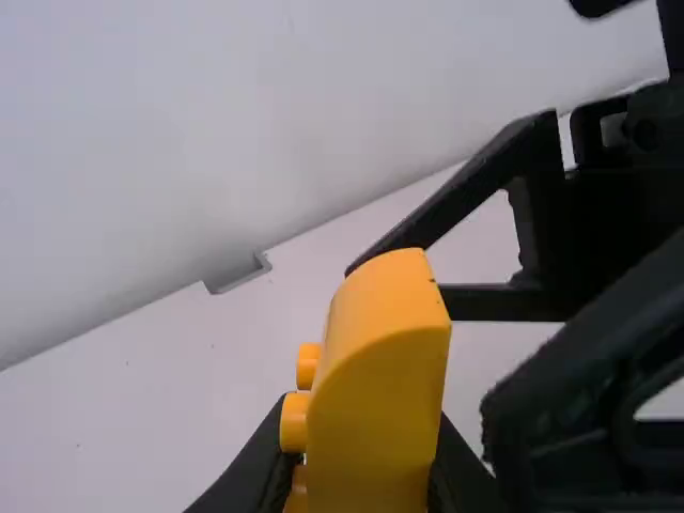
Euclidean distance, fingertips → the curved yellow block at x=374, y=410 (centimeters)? roughly 3.4 cm
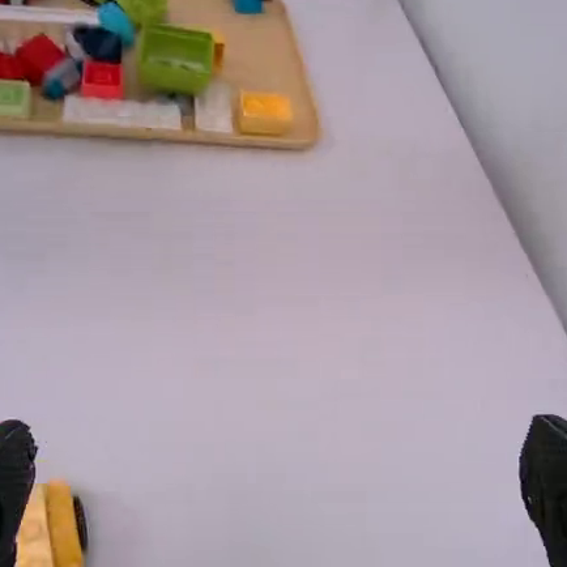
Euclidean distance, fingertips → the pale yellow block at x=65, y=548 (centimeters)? roughly 20.2 cm
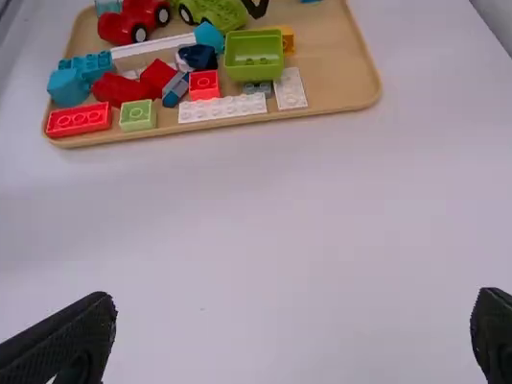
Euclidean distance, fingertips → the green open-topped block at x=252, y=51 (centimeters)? roughly 39.5 cm
